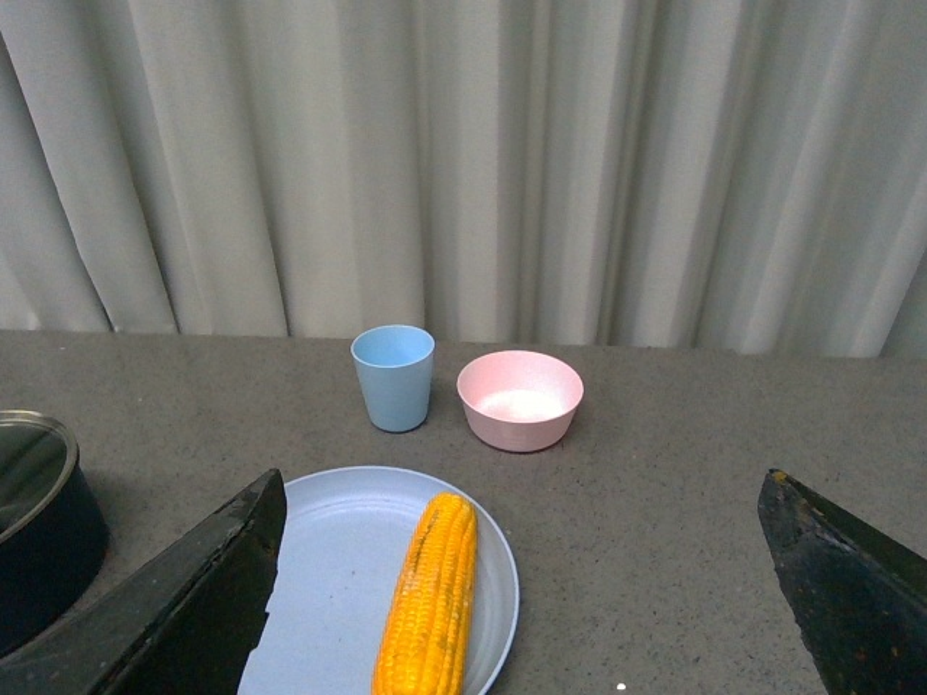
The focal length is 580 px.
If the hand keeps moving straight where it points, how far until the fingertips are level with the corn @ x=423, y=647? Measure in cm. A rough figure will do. Ignoring sideways offset, the corn @ x=423, y=647 is ahead of the fingertips along the approach axis by 12 centimetres.
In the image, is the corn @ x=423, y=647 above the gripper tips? No.
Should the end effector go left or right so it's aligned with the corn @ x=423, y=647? Relative to the gripper, the corn @ x=423, y=647 is on the left.
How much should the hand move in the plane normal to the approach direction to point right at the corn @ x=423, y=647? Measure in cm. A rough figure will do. To center the corn @ x=423, y=647 on the tool axis, the gripper moves 3 centimetres left and 23 centimetres down.
